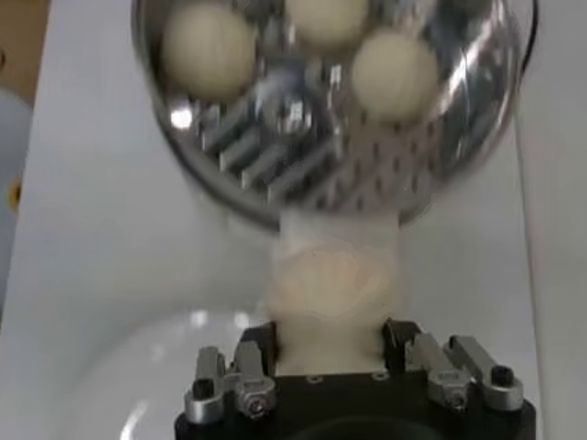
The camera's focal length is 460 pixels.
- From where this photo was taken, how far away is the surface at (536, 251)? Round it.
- 0.57 metres
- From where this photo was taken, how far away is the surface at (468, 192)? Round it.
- 0.59 metres
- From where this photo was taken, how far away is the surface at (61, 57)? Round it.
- 0.54 metres
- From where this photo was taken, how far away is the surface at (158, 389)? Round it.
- 0.46 metres
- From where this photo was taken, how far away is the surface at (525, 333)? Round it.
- 0.55 metres
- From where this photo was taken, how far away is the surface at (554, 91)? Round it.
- 0.63 metres
